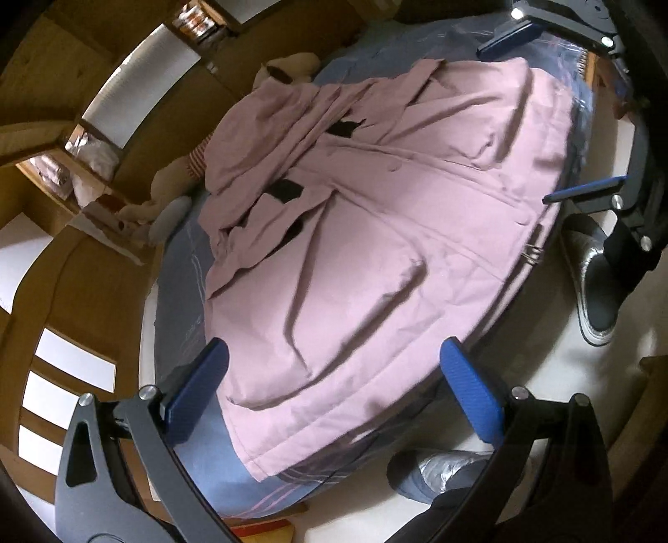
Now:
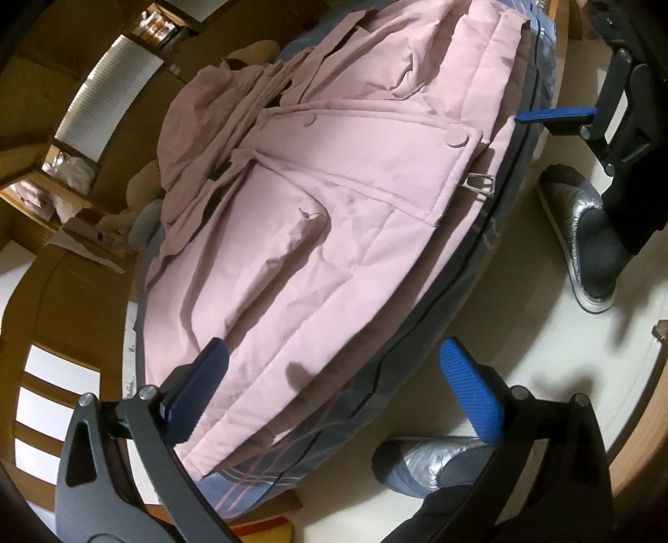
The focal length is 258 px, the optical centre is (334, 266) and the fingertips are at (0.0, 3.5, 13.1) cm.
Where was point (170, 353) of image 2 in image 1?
[269, 366]
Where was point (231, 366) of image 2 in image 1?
[336, 377]
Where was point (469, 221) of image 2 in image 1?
[521, 279]
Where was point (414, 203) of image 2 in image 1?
[492, 264]
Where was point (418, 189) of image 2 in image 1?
[495, 254]
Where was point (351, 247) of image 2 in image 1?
[447, 290]
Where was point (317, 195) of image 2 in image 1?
[417, 243]
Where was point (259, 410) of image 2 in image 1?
[356, 414]
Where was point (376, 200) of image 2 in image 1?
[464, 256]
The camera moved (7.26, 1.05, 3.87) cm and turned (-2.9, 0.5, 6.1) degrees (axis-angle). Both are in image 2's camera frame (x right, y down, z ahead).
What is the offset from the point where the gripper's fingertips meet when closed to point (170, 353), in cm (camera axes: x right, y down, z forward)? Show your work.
Same point in image 1: (269, 366)
Lens distortion: too large to triangulate
Estimated depth: about 15.2 cm
Right of the camera: about -11.9 cm
Down from the camera: about 6.4 cm
From the fingertips = (right, down, depth) - fingertips = (-11.9, 6.4, 15.2) - (0.0, 3.5, 13.1) = (-11.9, 2.9, 2.1) cm
Between the fingers? no
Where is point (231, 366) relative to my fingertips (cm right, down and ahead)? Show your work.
Same point in image 1: (336, 377)
Lens distortion: too large to triangulate
Estimated depth: about 14.0 cm
Right of the camera: about -6.2 cm
Down from the camera: about 6.1 cm
From the fingertips = (right, down, depth) - fingertips = (-6.2, 6.1, 14.0) - (0.0, 3.5, 13.1) = (-6.2, 2.6, 0.9) cm
Between the fingers? no
